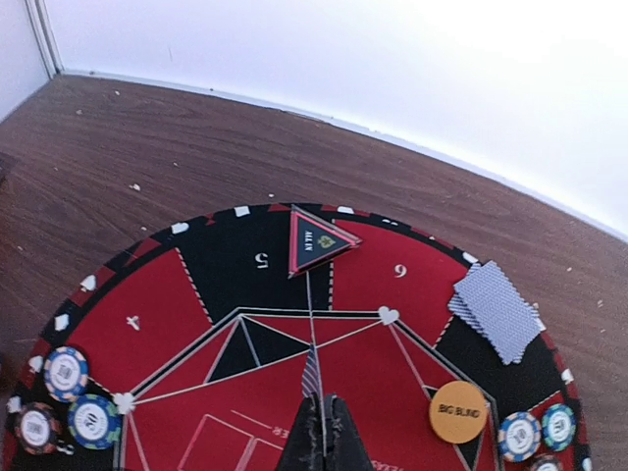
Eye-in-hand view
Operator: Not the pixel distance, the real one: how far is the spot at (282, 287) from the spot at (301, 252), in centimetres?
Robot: 3.2 cm
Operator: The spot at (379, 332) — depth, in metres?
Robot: 0.242 m
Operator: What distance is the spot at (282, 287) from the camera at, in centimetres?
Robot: 25.5 cm
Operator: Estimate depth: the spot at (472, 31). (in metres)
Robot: 0.269 m
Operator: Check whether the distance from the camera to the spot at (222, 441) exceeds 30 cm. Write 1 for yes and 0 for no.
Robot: 0
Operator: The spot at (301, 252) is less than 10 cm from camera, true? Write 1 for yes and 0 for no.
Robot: 0
